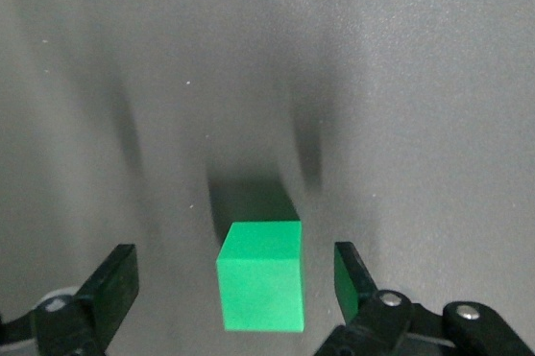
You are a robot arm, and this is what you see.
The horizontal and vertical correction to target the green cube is 1 centimetre to the right and 1 centimetre up.
